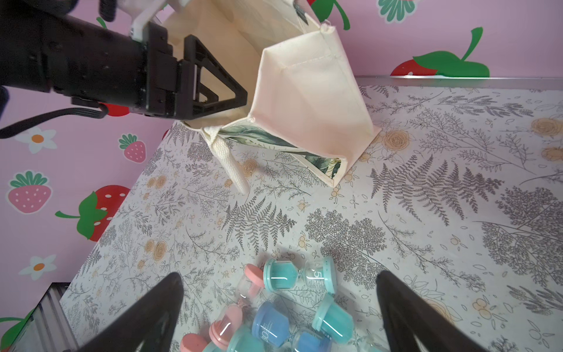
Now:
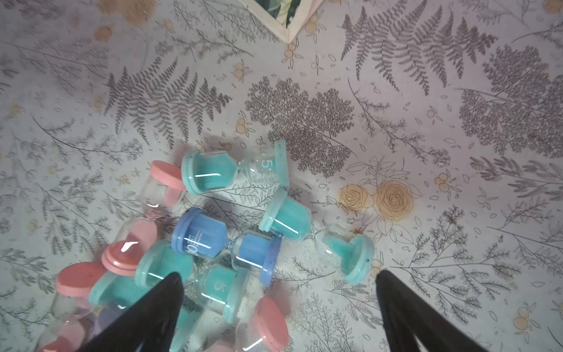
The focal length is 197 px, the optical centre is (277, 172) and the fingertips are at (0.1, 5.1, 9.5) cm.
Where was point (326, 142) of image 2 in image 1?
[365, 259]
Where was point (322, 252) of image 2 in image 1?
out of view
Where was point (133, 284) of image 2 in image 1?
out of view
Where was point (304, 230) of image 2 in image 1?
[347, 334]
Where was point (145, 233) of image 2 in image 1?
[234, 317]
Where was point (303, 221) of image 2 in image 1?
[346, 326]
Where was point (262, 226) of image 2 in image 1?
[314, 324]
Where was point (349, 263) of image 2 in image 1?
out of view
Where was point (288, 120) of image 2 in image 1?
[334, 239]
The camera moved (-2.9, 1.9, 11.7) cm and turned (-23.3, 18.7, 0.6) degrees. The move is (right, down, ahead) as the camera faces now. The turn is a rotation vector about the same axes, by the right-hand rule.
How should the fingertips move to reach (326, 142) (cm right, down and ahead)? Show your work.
In image 1: (365, 259)
Lens distortion: small
Without the rotation = (365, 259) rotated by (23.3, -18.7, -0.6) degrees = (291, 170)
Disparity in x = 291 - 326 = -35 px
Pixels from centre = 291 - 277 = 14 px
Depth = (focal length × move right - pixels from centre × move ahead) / disparity = (197 × (-2.9) - 14 × 11.7) / (-35) = (-571.3 - 163.8) / (-35) = -735.1 / (-35) = 21.0 cm
Right of the camera ≈ 5.1 cm
Down from the camera ≈ -3.0 cm
Offset = (right, down, depth) - fingertips = (5.1, -3.0, 21.0) - (0.1, 5.1, 9.5) = (5.0, -8.1, 11.5) cm
Would the fingertips close on that exact spot? no
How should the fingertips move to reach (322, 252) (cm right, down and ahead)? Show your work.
In image 1: out of view, so can't triangulate
Depth by eye ≈ 20.0 cm
Right of the camera ≈ 4.5 cm
Down from the camera ≈ 7.5 cm
Offset = (right, down, depth) - fingertips = (4.5, 7.5, 20.0) - (0.1, 5.1, 9.5) = (4.4, 2.4, 10.5) cm
Would the fingertips close on that exact spot? no
